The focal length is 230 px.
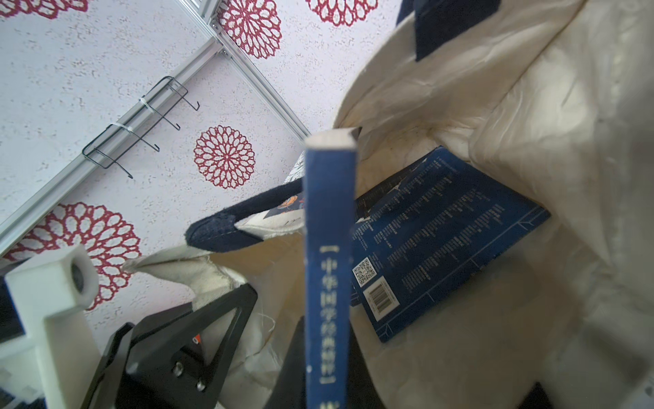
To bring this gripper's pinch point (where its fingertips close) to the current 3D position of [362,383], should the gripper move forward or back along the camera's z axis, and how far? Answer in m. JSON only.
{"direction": "back", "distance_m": 0.032}

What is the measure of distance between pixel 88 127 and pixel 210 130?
239mm

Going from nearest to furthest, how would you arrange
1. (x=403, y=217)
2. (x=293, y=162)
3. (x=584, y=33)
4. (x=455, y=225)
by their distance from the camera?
(x=584, y=33)
(x=455, y=225)
(x=403, y=217)
(x=293, y=162)

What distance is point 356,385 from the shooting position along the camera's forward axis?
0.063 meters

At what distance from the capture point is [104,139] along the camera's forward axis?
0.473m

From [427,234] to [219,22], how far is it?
2.371 feet

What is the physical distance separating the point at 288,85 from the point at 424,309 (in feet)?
2.203

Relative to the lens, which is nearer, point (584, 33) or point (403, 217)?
point (584, 33)

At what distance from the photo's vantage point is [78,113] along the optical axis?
1.529 feet

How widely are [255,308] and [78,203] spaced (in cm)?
51.8

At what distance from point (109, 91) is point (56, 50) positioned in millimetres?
93

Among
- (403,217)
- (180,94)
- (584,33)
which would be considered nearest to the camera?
(584,33)

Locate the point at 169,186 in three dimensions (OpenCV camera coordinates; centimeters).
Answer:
(-38.4, -3.1, 56.6)

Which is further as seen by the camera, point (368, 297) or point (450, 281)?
point (368, 297)

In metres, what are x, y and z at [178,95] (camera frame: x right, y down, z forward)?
(-0.364, -0.243, 0.572)

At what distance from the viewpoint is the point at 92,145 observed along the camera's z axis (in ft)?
1.512

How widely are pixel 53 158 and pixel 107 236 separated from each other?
167 mm

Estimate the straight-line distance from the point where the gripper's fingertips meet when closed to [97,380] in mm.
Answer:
158

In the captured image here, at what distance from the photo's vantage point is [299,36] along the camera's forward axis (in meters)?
0.562

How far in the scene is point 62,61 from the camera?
454 mm

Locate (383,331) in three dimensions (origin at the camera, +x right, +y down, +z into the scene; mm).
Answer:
(59, 122, 227)

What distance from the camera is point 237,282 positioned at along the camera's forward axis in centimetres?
18.9

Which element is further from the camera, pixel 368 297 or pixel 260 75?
pixel 260 75

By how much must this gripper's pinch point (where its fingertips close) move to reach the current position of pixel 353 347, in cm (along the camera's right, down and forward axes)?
(0.9, -0.5, -1.9)

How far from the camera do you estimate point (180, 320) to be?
0.157 metres

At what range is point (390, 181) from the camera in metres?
0.322

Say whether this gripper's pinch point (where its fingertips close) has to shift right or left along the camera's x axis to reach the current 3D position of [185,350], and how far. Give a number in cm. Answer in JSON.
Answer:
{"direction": "left", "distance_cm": 9.7}
